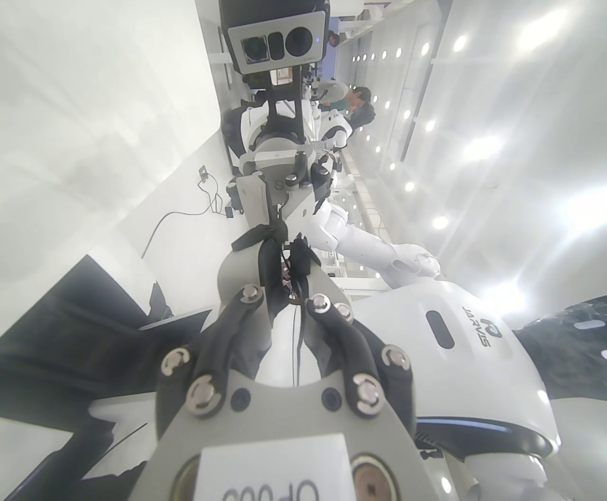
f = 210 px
**Question:** For this photo, is the spot at (505, 176) or the spot at (400, 339) closer to the camera?
A) the spot at (505, 176)
B) the spot at (400, 339)
**Answer:** B

**Question:** Is the spot at (434, 80) farther from the camera than the spot at (217, 180)?
A) Yes
B) No
**Answer:** A

**Question:** Where along the depth axis is the spot at (543, 342), counting from the camera?
A) 0.59 m
B) 0.42 m
**Answer:** B

**Question:** Depth to the spot at (302, 245), please.
A) 0.22 m
B) 0.13 m
**Answer:** B

**Question:** Work out how far the spot at (175, 303) is from the camera's viewpoint.
A) 2.84 m
B) 0.40 m
C) 0.77 m
D) 1.48 m
**Answer:** D

